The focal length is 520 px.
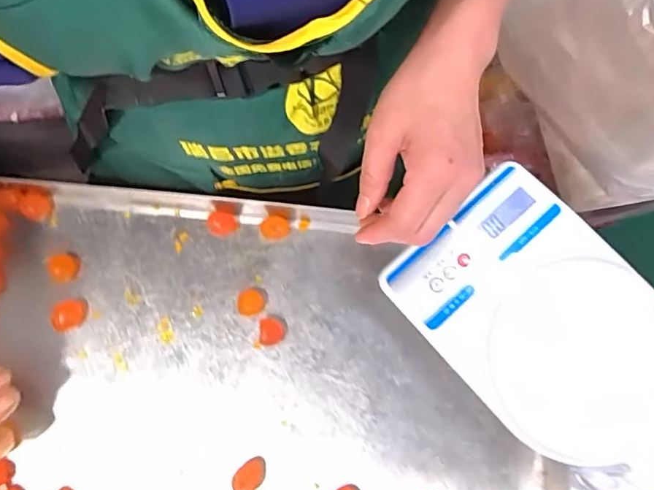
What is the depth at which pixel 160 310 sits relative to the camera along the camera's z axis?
0.484 metres

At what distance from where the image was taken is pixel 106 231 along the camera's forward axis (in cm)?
49.8

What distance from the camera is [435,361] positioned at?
0.458 meters

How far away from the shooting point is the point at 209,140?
14.70 inches

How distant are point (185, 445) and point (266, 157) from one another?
0.258 m

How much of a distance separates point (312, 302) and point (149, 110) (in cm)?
21.8

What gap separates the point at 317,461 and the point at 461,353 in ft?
0.524

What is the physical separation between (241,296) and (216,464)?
0.142 metres

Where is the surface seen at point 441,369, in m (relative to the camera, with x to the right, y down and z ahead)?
(0.101, 0.108, 0.457)

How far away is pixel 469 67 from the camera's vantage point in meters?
0.305

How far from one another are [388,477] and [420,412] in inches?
2.29

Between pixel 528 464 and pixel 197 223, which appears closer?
pixel 528 464

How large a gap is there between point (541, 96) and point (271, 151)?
32.7cm

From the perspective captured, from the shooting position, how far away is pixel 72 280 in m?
0.492

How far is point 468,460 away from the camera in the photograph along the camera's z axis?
0.443 metres

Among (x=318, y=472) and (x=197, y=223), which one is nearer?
(x=318, y=472)

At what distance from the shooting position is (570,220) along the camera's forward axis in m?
0.397

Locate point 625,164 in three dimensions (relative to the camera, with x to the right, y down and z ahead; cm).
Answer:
(27.0, -7.3, 45.3)

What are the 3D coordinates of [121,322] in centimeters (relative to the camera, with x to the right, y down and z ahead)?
(-18.6, 6.9, 48.5)

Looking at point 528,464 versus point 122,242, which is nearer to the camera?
point 528,464

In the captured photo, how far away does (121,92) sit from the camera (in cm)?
34.5
